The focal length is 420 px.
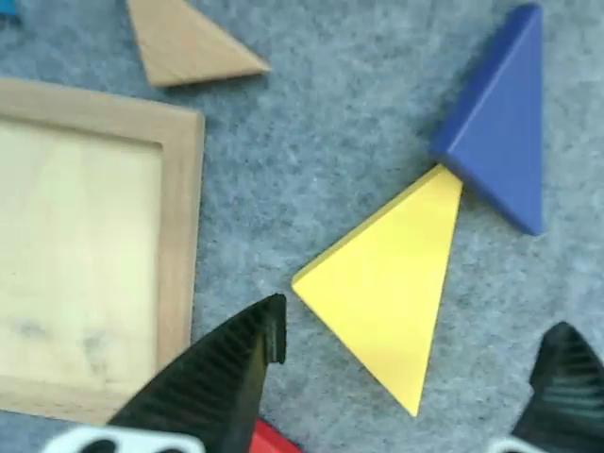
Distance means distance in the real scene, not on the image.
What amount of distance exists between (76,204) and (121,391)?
7.4 centimetres

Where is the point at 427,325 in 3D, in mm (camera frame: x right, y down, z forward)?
(39, 34, 146)

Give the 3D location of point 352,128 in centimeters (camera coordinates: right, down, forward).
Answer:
(1.2, -3.0, 13.1)

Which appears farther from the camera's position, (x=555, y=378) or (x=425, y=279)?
(x=425, y=279)

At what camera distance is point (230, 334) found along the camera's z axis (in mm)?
105

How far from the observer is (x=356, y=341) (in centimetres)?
14.7

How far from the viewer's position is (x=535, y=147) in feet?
0.405

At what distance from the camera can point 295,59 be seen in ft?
0.411

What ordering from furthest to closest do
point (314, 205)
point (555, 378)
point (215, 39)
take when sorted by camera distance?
1. point (314, 205)
2. point (215, 39)
3. point (555, 378)

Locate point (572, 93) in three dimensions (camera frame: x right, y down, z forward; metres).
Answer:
(0.077, -0.040, 0.127)

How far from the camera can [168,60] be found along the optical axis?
11.8cm

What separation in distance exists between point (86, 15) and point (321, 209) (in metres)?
0.089

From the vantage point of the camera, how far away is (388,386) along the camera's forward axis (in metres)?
0.152

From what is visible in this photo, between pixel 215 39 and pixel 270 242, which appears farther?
pixel 270 242

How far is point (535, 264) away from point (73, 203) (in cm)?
15.6

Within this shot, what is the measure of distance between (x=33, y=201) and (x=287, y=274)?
0.087 meters

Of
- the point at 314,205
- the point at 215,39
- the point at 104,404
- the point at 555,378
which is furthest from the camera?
the point at 104,404

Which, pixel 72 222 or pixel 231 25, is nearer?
pixel 231 25

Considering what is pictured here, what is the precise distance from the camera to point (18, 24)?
0.123 meters

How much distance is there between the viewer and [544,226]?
140mm

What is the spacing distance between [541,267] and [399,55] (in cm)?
8.5

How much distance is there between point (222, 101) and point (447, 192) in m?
0.074

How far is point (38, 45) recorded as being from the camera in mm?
125
